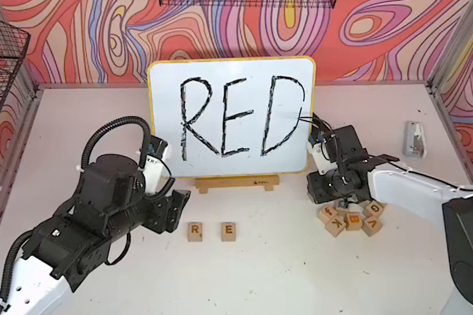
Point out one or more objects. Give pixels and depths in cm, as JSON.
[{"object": "whiteboard with yellow rim", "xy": [216, 116], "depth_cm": 91.4}, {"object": "wooden whiteboard stand", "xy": [203, 184], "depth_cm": 96.7}, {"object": "grey whiteboard eraser", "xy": [415, 134], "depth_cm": 108.4}]
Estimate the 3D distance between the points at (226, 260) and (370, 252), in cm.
31.5
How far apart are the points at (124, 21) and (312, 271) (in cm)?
75.8
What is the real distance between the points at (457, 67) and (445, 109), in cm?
12.7
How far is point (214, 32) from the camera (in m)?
1.141
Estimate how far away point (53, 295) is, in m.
0.480
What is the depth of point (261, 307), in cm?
84.2
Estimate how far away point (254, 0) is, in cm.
107.4
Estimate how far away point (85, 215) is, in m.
0.554
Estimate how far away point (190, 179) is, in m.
0.968
